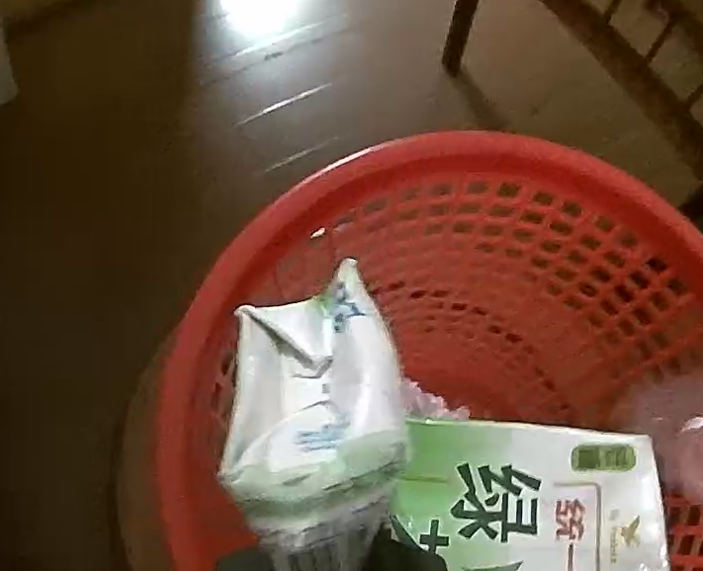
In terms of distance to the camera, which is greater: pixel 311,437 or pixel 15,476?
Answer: Pixel 15,476.
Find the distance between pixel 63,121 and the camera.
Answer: ~90.0 cm.
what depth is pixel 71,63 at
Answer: ~96.3 cm.
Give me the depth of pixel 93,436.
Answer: ~68.6 cm.
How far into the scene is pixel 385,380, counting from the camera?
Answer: ~9.0 cm.
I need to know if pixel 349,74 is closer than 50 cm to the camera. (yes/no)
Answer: No.
